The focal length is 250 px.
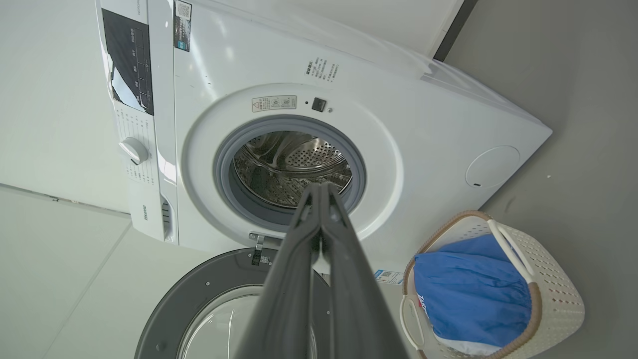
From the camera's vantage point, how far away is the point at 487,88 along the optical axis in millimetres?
642

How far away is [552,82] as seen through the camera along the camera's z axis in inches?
20.42

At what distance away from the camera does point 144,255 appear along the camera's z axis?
1.156 meters

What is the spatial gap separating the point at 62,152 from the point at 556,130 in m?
1.932

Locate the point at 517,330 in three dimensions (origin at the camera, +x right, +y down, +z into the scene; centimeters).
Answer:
(35.4, 27.1, 41.4)

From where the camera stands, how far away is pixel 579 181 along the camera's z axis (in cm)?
43.2

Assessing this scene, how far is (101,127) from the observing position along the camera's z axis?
43.86 inches

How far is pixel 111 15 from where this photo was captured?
35.3cm

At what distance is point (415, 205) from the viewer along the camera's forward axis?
0.582m

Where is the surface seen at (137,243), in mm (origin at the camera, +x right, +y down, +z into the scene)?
(-887, 328, 1205)

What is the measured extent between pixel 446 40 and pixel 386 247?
2.542ft

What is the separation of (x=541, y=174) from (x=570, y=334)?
29.7cm

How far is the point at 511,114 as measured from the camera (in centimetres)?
44.4

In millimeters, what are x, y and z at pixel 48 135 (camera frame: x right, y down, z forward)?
(-1310, -203, 1152)

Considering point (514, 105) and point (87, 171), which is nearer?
point (514, 105)

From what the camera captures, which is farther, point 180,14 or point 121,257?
point 121,257

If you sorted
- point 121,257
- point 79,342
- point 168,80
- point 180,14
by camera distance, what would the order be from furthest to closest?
1. point 121,257
2. point 79,342
3. point 168,80
4. point 180,14

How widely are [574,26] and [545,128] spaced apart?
253 millimetres

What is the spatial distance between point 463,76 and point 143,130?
0.824 metres

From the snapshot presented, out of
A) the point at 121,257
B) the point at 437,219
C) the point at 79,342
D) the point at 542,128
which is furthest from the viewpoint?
the point at 121,257

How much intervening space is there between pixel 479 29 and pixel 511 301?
0.810 metres

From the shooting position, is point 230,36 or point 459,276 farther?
point 459,276

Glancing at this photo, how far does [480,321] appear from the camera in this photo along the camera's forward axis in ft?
1.457
